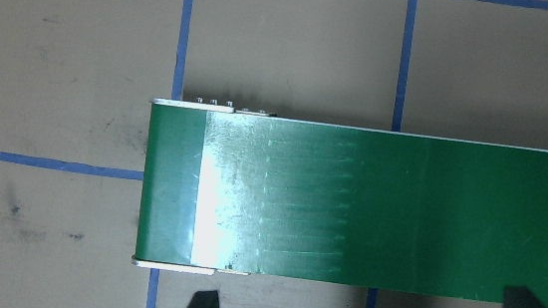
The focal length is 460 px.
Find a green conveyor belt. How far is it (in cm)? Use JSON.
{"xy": [249, 193], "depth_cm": 43.8}
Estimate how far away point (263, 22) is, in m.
0.505
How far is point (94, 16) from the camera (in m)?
0.505
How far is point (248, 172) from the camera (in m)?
0.438
